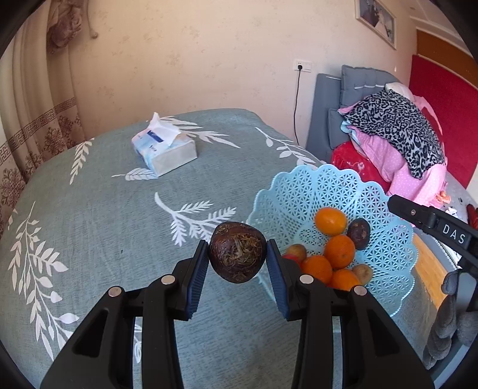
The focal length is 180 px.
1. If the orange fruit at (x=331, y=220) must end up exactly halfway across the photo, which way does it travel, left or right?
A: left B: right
A
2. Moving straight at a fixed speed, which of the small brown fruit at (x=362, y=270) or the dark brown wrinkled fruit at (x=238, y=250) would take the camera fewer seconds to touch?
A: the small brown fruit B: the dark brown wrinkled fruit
B
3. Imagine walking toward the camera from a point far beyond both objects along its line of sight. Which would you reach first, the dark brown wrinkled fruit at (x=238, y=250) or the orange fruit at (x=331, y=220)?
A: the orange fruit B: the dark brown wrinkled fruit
A
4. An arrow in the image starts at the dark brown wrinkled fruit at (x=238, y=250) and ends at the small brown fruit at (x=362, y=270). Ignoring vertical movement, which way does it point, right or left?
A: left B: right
B
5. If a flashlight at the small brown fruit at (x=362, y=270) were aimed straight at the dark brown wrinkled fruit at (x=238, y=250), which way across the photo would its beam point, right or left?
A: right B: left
B
